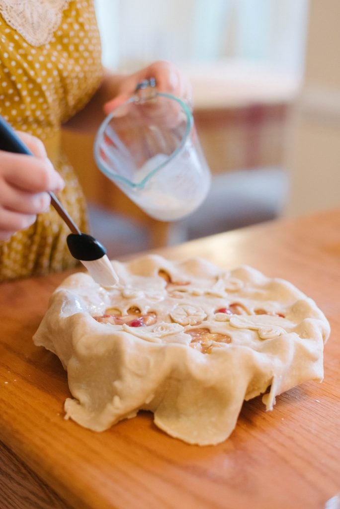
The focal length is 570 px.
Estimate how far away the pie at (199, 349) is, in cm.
50.4
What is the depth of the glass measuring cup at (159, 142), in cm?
78.4
